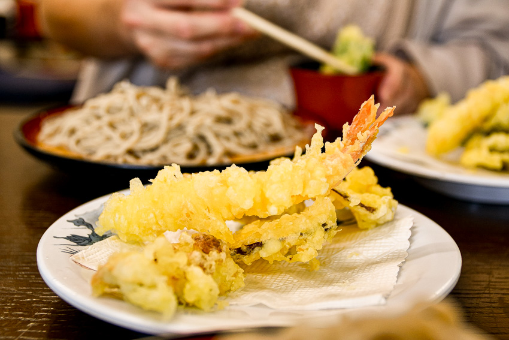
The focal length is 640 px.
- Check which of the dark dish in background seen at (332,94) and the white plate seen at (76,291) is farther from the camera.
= dark dish in background
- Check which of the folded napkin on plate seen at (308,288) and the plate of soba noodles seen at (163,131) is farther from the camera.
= plate of soba noodles
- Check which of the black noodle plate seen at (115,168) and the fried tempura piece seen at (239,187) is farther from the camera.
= black noodle plate
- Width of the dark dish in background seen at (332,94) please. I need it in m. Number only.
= 0.081
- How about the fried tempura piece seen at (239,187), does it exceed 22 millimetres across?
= yes
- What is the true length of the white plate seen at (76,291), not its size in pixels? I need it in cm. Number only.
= 19.1
